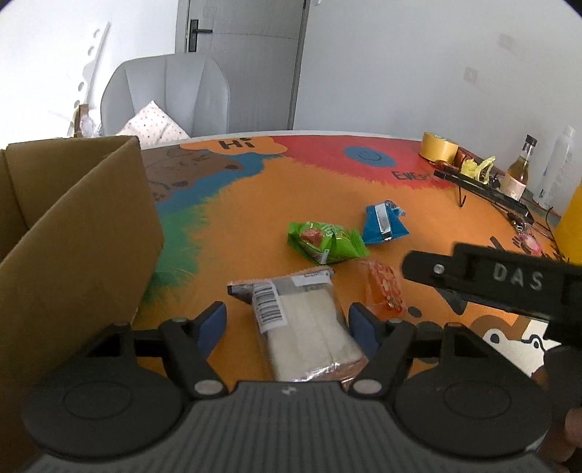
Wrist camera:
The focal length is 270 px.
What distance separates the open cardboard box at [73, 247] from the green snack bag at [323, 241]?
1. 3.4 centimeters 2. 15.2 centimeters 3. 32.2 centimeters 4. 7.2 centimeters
2
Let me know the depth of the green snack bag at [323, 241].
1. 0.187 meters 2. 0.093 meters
1
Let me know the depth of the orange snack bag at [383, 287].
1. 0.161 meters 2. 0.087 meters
1
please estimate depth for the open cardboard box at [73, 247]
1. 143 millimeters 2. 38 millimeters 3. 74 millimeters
3
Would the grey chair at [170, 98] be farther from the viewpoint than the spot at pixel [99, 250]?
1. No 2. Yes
2
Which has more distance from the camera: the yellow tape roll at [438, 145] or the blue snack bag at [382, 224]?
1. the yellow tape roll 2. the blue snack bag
1
